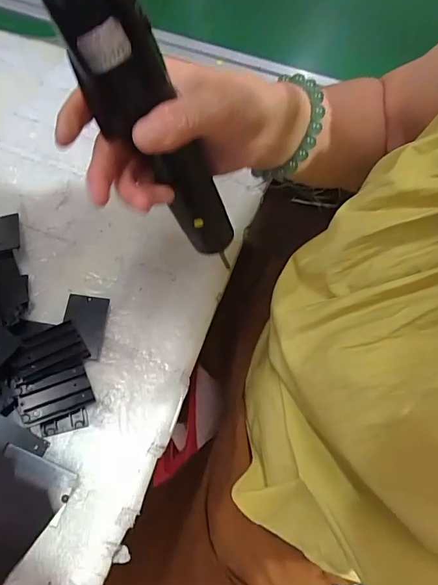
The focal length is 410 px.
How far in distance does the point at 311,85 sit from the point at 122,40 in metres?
0.16

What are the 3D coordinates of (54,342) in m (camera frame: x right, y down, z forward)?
(-0.134, 0.041, 0.306)

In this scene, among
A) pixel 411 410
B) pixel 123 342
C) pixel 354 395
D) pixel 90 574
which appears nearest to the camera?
pixel 411 410

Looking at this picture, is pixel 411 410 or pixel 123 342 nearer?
pixel 411 410

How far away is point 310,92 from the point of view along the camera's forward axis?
30.0 cm

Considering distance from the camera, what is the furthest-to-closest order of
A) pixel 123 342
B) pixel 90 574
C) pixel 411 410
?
pixel 123 342
pixel 90 574
pixel 411 410

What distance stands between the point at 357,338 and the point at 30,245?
0.28 metres

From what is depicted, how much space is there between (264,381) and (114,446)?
0.572 feet

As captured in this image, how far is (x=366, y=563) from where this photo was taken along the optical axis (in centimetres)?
29.6

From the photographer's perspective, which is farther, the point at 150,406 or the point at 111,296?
the point at 111,296

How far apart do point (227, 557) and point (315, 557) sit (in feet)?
0.34

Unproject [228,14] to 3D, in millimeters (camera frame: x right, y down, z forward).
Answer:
(7, -587, 894)

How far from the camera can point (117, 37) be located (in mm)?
172

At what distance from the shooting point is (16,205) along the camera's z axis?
14.56 inches

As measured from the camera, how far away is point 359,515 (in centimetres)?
30.5

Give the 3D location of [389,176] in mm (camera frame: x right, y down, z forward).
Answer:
(94, -67, 262)

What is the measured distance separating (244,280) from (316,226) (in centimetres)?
12.1

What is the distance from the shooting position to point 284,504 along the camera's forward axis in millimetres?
370

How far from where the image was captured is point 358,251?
275 millimetres

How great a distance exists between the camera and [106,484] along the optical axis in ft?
0.93

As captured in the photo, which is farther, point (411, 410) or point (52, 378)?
point (52, 378)

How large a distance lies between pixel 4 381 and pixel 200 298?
0.18m

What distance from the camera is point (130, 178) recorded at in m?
0.24
